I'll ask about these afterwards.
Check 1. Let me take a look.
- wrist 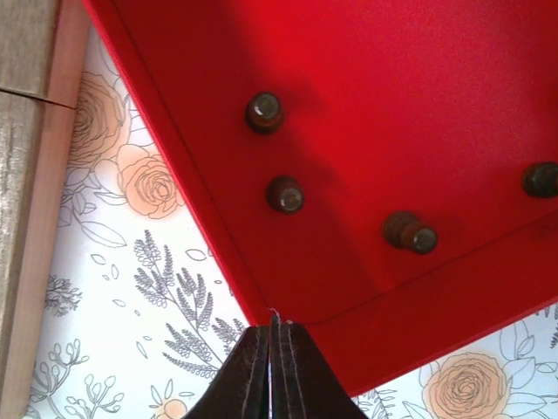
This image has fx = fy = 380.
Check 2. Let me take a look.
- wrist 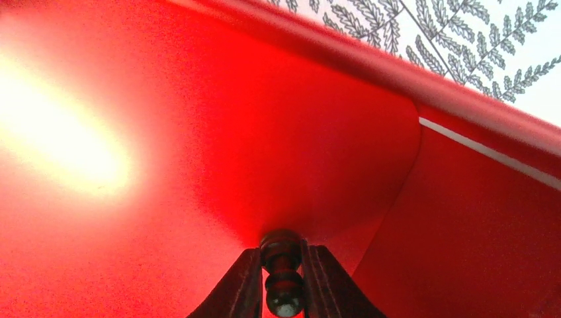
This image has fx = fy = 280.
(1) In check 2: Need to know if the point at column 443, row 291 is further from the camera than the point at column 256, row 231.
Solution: No.
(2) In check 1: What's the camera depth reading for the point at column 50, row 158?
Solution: 5.4in.
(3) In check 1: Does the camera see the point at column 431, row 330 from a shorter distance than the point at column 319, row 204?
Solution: Yes.
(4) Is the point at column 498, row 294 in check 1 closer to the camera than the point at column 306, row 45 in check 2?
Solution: No.
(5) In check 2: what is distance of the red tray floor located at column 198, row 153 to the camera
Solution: 3.3in.
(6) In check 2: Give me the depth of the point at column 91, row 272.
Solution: 3.8in.
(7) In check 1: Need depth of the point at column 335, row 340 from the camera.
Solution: 5.8in.
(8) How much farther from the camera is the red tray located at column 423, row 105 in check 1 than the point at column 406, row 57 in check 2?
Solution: 2.8in.
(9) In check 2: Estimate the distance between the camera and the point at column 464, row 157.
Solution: 3.0in.
